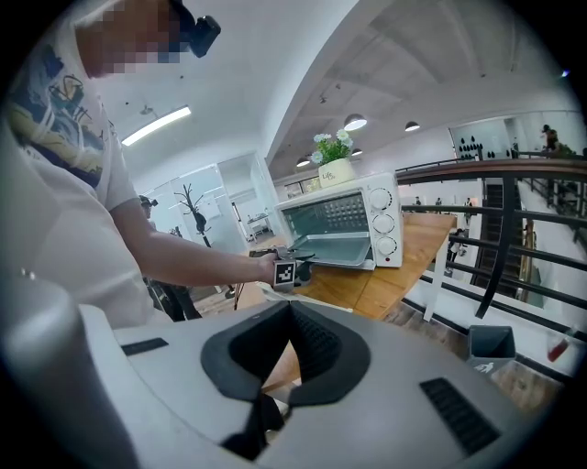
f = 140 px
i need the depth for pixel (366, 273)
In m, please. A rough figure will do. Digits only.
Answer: 0.4
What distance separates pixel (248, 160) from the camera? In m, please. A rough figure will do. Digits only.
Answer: 3.1
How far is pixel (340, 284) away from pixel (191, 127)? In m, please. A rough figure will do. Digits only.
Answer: 3.7
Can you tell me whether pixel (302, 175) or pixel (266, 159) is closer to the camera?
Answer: pixel (266, 159)
